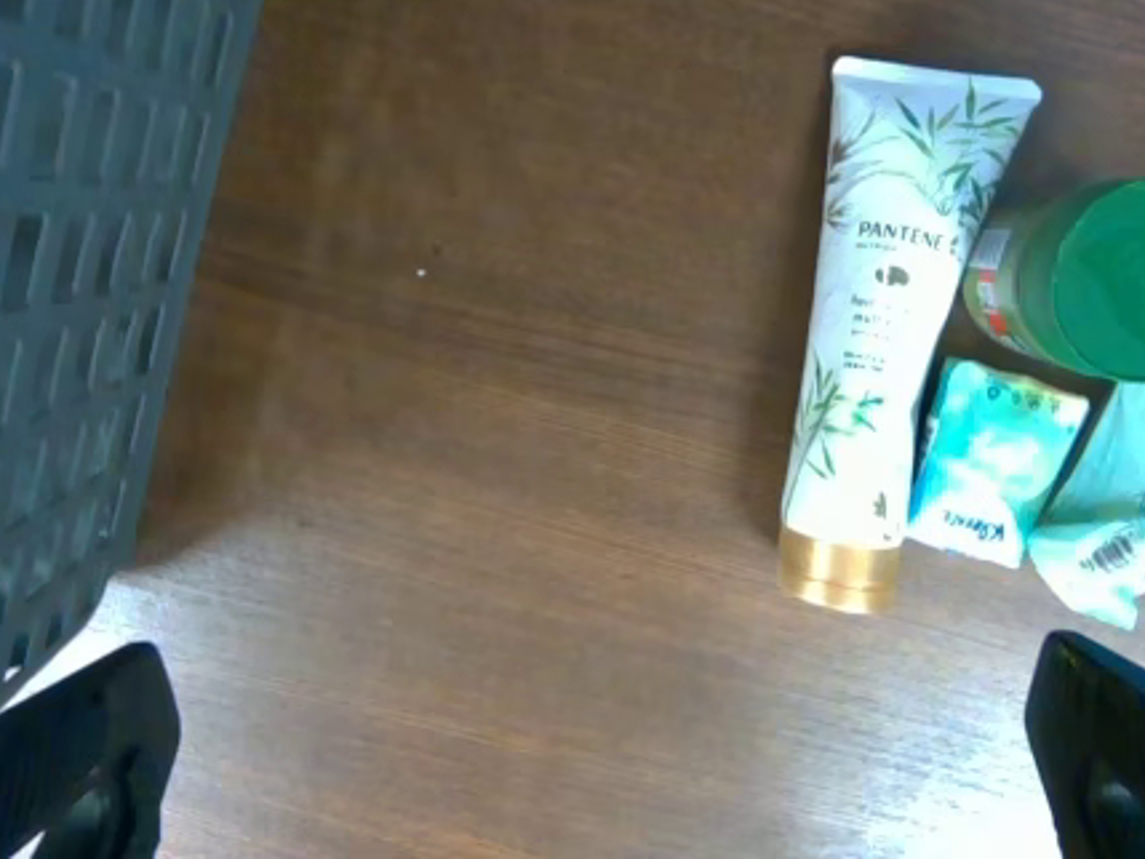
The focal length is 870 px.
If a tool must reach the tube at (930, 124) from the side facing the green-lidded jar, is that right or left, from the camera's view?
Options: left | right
right

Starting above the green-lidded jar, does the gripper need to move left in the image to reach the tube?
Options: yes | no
yes

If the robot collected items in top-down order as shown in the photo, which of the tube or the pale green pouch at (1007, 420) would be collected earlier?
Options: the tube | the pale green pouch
the tube

